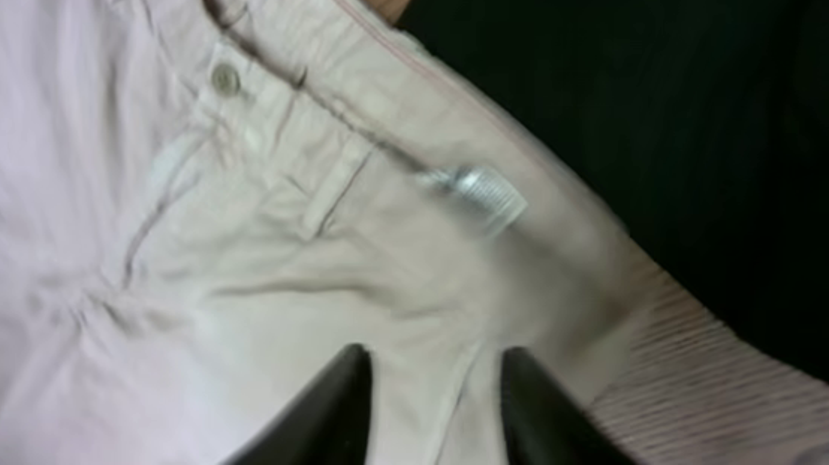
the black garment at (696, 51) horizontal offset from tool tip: Right by 0.09 metres.
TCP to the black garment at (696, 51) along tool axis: 0.09 metres.
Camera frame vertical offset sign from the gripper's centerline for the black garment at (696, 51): Up.
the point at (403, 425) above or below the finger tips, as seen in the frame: Below.
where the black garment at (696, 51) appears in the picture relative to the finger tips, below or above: Above.
